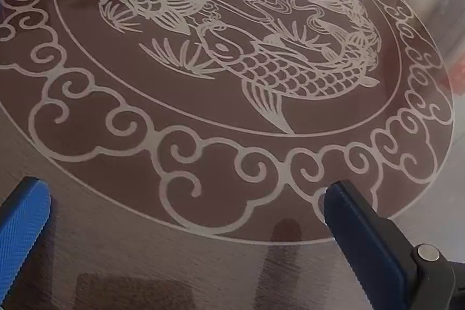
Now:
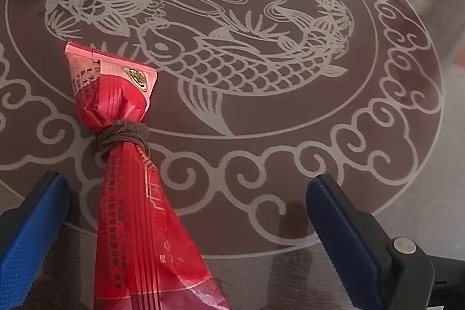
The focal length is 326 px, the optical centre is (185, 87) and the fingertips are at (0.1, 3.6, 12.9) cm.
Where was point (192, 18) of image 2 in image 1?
[245, 23]
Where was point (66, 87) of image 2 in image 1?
[133, 79]
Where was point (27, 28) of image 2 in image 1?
[79, 16]
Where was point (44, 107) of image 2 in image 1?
[112, 98]
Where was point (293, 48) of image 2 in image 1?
[334, 58]
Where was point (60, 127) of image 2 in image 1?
[131, 119]
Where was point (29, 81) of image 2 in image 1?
[91, 70]
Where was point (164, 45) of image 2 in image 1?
[224, 46]
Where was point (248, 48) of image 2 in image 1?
[298, 55]
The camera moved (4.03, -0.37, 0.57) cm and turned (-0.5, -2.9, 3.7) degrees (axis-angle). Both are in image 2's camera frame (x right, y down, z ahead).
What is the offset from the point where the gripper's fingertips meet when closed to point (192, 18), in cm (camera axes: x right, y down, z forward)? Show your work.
In image 1: (245, 23)
Lens distortion: small
Without the rotation = (245, 23) rotated by (0.5, 2.9, -3.7) degrees = (258, 15)
Parallax in x = 258 - 192 = 66 px
Pixels from centre = 258 - 185 = 73 px
Depth = (focal length × move right - pixels from centre × move ahead) / parallax = (326 × 4.03 - 73 × 0.57) / 66 = (1313.78 - 41.61) / 66 = 1272.17 / 66 = 19.3 cm
Right of the camera = (x - centre x) × depth / focal length = (192 - 185) × 19.3 / 326 = 0.4 cm
Down from the camera = (y - centre y) × depth / focal length = (18 - 87) × 19.3 / 326 = -4.1 cm
Offset = (right, down, depth) - fingertips = (0.4, -4.1, 19.3) - (0.1, 3.6, 12.9) = (0.3, -7.7, 6.4) cm
Between the fingers? no
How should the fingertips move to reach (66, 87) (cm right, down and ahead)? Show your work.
In image 1: (133, 79)
Lens distortion: small
Without the rotation = (133, 79) rotated by (0.5, 2.9, -3.7) degrees = (149, 79)
Parallax in x = 149 - 66 = 83 px
Pixels from centre = 149 - 185 = -36 px
Depth = (focal length × move right - pixels from centre × move ahead) / parallax = (326 × 4.03 - (-36) × 0.57) / 83 = (1313.78 - (-20.52)) / 83 = 1334.3 / 83 = 16.1 cm
Right of the camera ≈ -6.1 cm
Down from the camera ≈ 0.0 cm
Offset = (right, down, depth) - fingertips = (-6.1, 0.0, 16.1) - (0.1, 3.6, 12.9) = (-6.2, -3.6, 3.2) cm
Between the fingers? no
